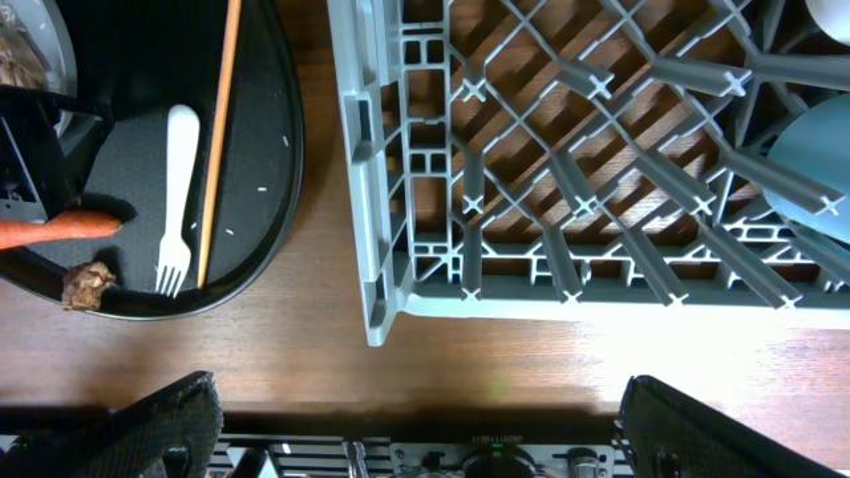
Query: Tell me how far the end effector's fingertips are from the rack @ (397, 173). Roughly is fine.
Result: The rack @ (397, 173) is located 8 inches from the end effector's fingertips.
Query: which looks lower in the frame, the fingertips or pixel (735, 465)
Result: In the frame, pixel (735, 465) appears lower than the fingertips.
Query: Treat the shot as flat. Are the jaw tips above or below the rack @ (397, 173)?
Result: The jaw tips appear below the rack @ (397, 173) in the shot.
